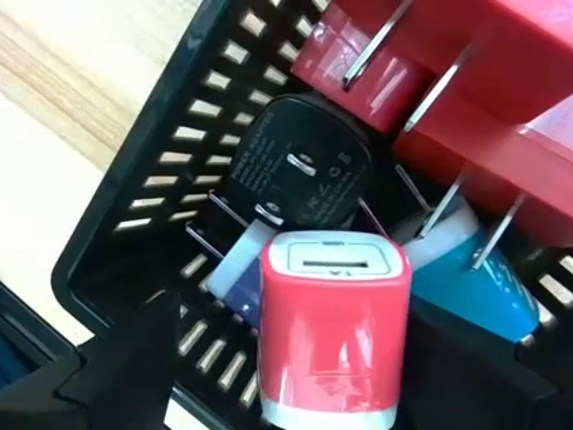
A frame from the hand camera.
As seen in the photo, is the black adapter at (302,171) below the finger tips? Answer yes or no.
No.
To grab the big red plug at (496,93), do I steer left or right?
In the photo, the big red plug at (496,93) is found to the right of the gripper.
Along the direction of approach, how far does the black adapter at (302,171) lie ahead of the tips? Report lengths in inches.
Moving straight along its axis, the tool tip reaches the level of the black adapter at (302,171) after 0.3 inches.
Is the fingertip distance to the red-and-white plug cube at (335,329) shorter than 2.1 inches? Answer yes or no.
Yes
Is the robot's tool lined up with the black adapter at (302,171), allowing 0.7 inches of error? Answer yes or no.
No
